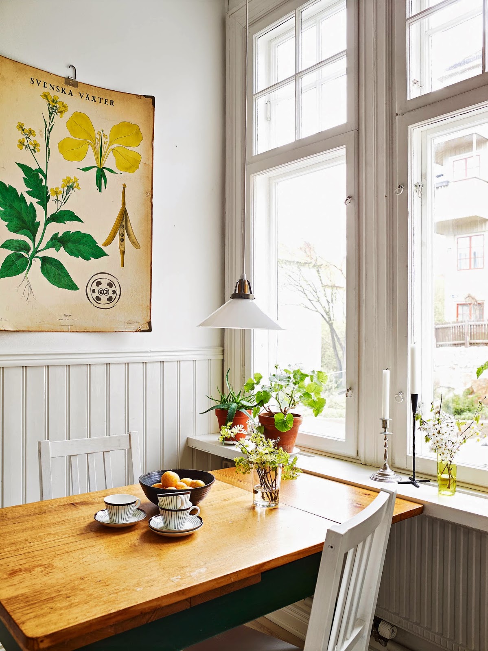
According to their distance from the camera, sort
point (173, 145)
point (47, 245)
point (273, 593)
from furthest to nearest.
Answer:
point (173, 145) > point (47, 245) > point (273, 593)

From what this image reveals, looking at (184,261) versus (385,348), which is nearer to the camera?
(385,348)

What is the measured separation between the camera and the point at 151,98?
2.54m

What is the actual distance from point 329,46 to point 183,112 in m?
0.79

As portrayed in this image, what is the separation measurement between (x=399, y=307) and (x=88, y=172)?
1465mm

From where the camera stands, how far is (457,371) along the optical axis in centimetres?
189

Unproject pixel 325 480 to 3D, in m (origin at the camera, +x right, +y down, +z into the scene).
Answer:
(0.30, 0.58, 1.96)

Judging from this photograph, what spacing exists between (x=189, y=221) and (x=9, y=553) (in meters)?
1.81

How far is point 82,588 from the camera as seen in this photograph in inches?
44.7

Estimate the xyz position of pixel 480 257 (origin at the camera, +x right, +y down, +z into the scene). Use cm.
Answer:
(83, -24, 184)

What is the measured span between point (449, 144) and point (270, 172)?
37.4 inches

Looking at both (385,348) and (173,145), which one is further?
(173,145)

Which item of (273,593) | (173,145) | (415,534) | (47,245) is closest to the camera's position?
(273,593)

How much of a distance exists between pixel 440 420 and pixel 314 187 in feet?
4.13

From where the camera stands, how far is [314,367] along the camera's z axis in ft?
8.04

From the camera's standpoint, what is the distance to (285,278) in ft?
8.70

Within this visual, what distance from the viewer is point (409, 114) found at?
1.97 meters

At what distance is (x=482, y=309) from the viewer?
1.83 meters

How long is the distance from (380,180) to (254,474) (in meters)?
1.22

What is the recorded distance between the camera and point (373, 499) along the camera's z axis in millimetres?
1737

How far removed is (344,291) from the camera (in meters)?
2.31

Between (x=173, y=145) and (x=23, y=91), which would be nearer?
(x=23, y=91)

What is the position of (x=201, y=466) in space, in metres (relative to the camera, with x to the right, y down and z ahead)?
(-0.22, 0.73, 2.71)
